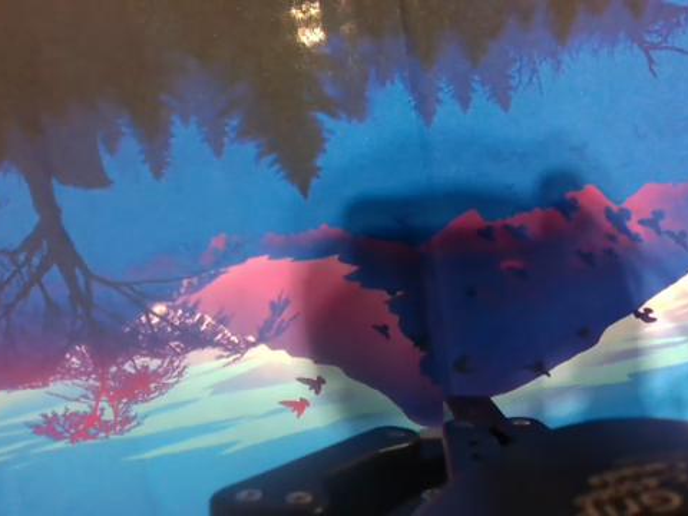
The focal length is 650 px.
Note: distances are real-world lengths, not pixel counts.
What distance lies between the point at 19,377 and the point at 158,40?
0.237 metres

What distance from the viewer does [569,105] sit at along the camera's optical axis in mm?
399

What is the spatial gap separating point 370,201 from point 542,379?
17.2 centimetres

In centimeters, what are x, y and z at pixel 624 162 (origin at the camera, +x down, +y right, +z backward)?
(-6.0, 17.8, -40.9)

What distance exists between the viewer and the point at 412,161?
1.330 feet

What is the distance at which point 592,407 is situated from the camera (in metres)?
0.450

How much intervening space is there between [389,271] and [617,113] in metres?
0.173

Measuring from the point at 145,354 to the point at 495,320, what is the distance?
0.767ft

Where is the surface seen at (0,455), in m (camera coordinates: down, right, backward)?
(0.134, -0.233, -0.448)

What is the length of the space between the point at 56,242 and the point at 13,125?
7.4 cm

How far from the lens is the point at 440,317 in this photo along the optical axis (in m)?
0.431

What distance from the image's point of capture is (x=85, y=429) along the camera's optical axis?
44.5cm

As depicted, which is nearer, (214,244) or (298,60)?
(298,60)

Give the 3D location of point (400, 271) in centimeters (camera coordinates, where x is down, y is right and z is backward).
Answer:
(0.9, 3.7, -42.2)

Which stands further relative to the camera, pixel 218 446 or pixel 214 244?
pixel 218 446

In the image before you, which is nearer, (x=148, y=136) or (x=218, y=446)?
(x=148, y=136)

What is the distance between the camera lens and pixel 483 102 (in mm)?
398

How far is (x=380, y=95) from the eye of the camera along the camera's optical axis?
0.396m

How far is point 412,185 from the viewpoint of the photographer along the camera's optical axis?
409 mm

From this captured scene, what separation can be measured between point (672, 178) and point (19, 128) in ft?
1.334

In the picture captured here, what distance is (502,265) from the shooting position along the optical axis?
0.423m
